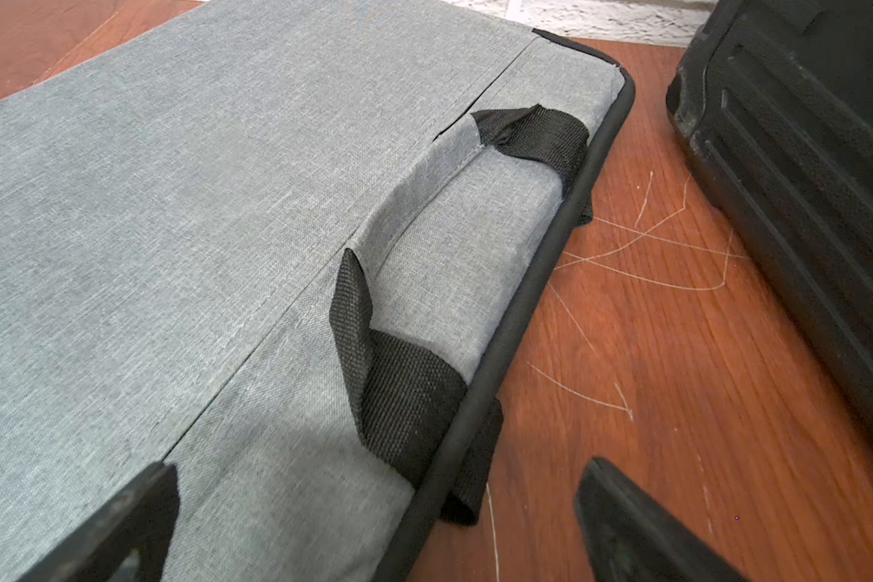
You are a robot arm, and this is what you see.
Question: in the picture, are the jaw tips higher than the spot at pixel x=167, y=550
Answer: Yes

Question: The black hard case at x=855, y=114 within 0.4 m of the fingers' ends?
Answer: Yes

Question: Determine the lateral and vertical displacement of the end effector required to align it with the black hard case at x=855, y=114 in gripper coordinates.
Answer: Right by 0.181 m, then up by 0.063 m

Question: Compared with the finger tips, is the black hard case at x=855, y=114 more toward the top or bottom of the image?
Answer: Top

